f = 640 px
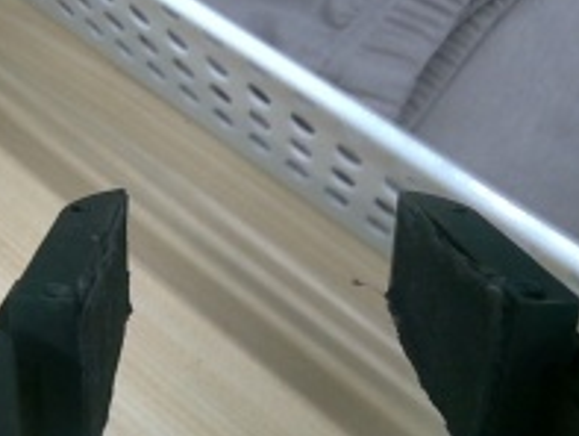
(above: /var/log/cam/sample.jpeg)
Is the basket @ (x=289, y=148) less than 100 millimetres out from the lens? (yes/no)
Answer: no
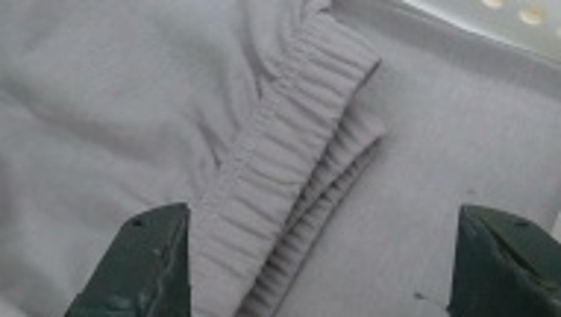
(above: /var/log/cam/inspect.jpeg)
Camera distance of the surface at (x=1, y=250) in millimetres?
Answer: Depth: 208 millimetres.
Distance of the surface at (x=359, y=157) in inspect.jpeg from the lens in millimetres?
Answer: It's about 224 millimetres away.
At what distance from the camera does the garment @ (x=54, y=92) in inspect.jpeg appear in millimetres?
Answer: The depth is 227 millimetres.
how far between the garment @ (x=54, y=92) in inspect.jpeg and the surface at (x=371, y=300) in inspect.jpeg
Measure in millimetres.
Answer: Somewhere around 132 millimetres.
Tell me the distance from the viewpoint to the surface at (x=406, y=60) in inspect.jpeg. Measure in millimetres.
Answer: Approximately 243 millimetres.
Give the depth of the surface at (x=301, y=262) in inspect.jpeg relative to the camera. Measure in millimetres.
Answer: Roughly 212 millimetres from the viewpoint.
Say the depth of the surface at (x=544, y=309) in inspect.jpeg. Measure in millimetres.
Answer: Close to 74 millimetres.
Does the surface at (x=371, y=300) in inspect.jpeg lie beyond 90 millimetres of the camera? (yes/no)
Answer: yes
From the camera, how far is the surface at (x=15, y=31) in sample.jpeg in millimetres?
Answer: About 242 millimetres.
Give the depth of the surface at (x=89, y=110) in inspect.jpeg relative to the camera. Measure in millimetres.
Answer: Depth: 225 millimetres.
